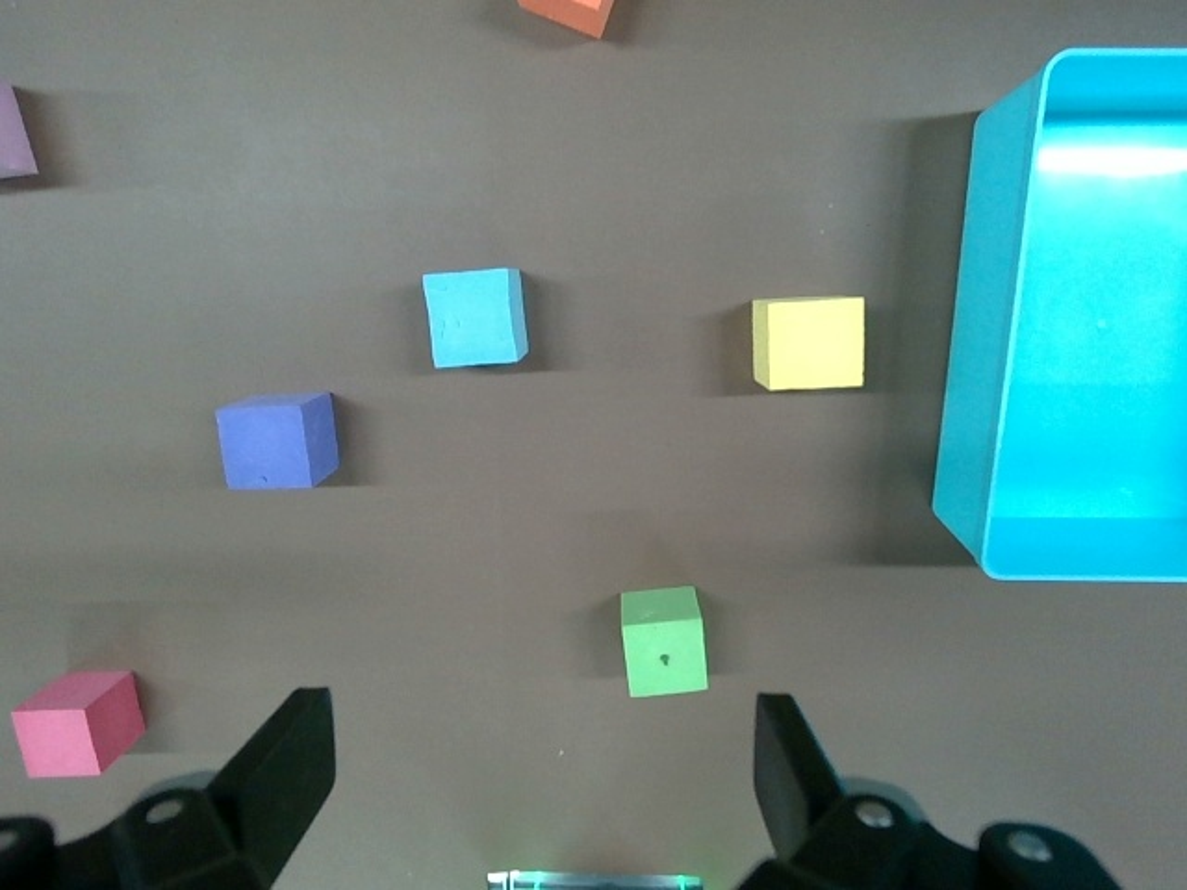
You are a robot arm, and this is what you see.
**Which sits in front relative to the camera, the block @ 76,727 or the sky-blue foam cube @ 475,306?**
Closer: the sky-blue foam cube

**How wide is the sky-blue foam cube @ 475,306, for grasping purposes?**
Close to 6.4 centimeters.

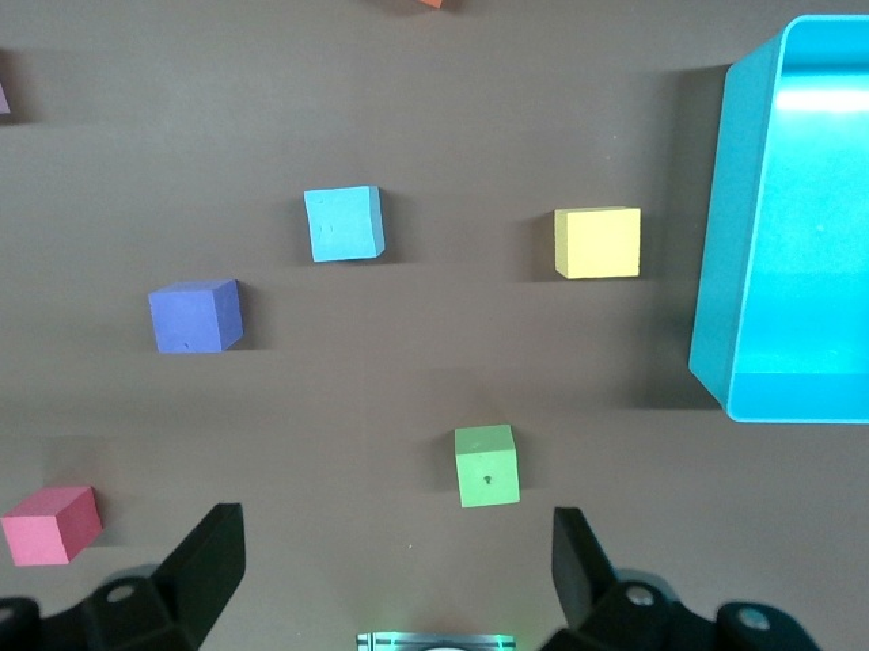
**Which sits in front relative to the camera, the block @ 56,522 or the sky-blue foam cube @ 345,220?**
Closer: the sky-blue foam cube

